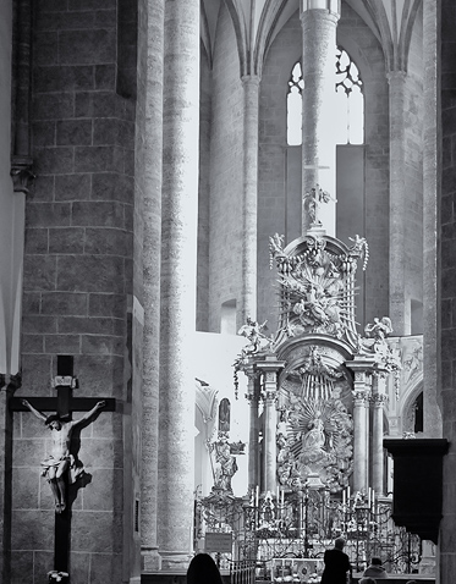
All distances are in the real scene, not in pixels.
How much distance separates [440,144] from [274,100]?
23040 mm

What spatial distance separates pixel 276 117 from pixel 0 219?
23686 millimetres

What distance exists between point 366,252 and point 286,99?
28.9 feet

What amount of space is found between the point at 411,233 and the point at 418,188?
52.7 inches

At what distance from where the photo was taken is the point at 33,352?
14.7 m

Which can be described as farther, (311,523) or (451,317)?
(311,523)

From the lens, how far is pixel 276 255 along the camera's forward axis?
1170 inches

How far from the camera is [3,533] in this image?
14.2 meters

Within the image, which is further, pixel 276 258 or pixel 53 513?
pixel 276 258

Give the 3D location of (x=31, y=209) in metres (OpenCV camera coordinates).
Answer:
(-2.28, -0.95, 15.06)

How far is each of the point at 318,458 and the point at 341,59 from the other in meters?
14.0

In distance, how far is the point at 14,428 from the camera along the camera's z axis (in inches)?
571

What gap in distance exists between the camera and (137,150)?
1536 centimetres

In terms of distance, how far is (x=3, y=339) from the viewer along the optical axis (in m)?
14.5

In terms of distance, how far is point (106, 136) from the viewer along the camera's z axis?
1508 centimetres

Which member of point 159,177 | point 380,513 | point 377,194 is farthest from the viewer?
point 377,194

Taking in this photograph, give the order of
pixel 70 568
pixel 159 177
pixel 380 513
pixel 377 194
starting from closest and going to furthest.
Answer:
pixel 70 568 → pixel 159 177 → pixel 380 513 → pixel 377 194

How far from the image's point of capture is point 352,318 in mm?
29085

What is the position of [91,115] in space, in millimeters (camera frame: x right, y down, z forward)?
(-1588, -2042, 15158)

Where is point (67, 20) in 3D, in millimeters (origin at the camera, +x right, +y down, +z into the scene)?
(-1879, -3180, 15403)

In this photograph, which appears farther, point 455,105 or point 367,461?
point 367,461

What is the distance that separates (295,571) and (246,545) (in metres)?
1.10

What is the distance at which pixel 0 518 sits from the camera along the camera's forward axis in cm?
1416
